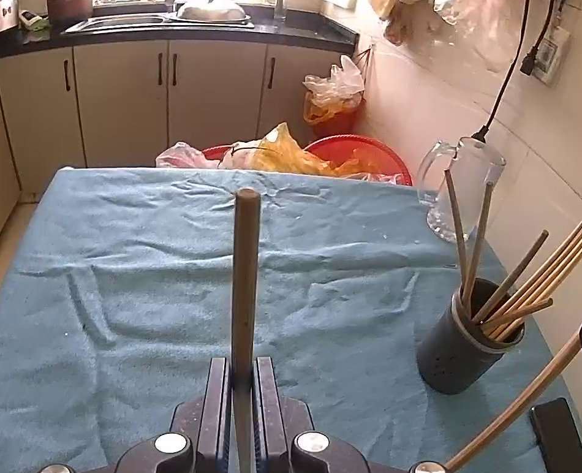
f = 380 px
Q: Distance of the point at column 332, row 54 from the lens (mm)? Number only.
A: 1351
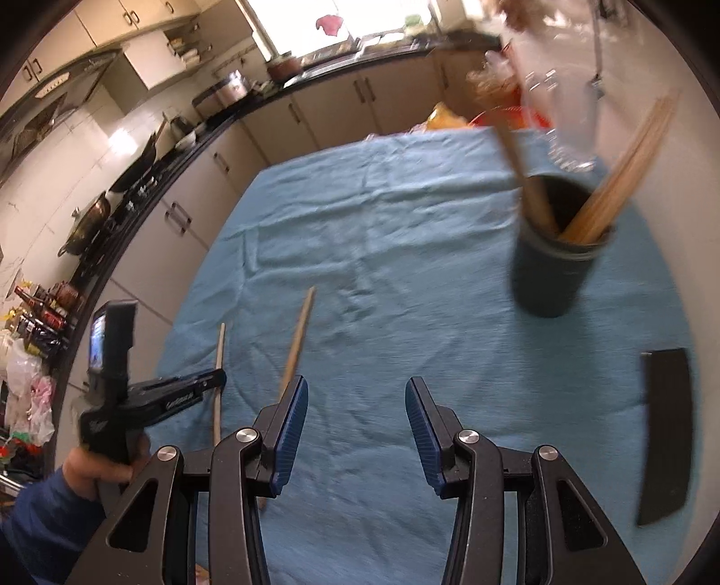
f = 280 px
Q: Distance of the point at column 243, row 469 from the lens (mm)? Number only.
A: 63
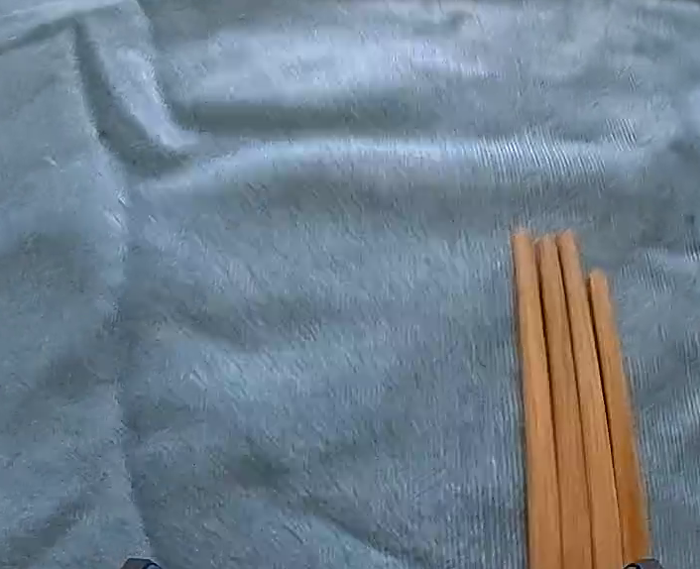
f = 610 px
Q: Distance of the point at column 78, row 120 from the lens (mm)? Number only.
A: 199
